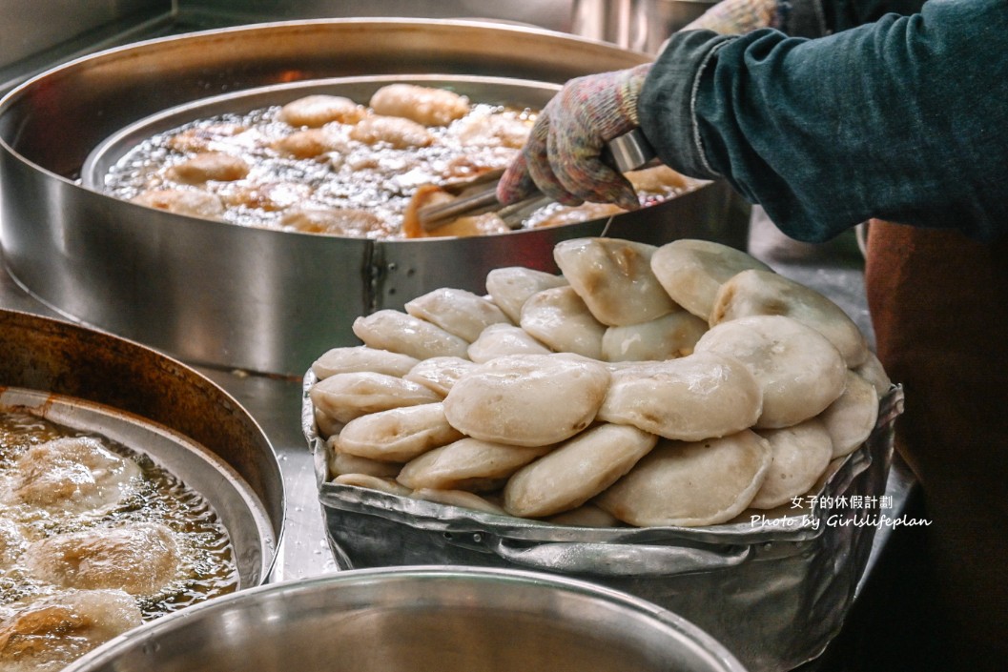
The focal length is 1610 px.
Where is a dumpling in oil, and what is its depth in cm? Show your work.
Position in the image: (109, 560)
Edge pixels: (24, 560), (181, 558)
Apparent size = √((181 − 24)² + (560 − 558)²) = 157 px
Actual size ≈ 8.8 cm
Distance from the camera = focal length × actual size ÷ apparent size = 1610 × 8.8 ÷ 157 = 90.2 cm
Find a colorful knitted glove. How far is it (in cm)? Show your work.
Position in the image: (578, 142)
Edge pixels: (509, 202), (647, 64)
Apparent size = √((647 − 509)² + (202 − 64)²) = 195 px
Actual size ≈ 13.0 cm
Distance from the camera = focal length × actual size ÷ apparent size = 1610 × 13.0 ÷ 195 = 107.3 cm
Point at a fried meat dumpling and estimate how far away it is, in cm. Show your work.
Position in the image: (690, 481)
Edge pixels: (600, 506), (770, 459)
Apparent size = √((770 − 600)² + (506 − 459)²) = 176 px
Actual size ≈ 8.6 cm
Distance from the camera = focal length × actual size ÷ apparent size = 1610 × 8.6 ÷ 176 = 78.7 cm
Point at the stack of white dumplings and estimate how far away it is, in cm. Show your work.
Position in the image: (604, 391)
Edge pixels: (314, 403), (886, 378)
Apparent size = √((886 − 314)² + (403 − 378)²) = 573 px
Actual size ≈ 29.4 cm
Distance from the camera = focal length × actual size ÷ apparent size = 1610 × 29.4 ÷ 573 = 82.6 cm
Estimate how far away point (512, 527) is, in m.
0.777
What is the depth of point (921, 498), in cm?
108.9
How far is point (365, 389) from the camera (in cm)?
85.0
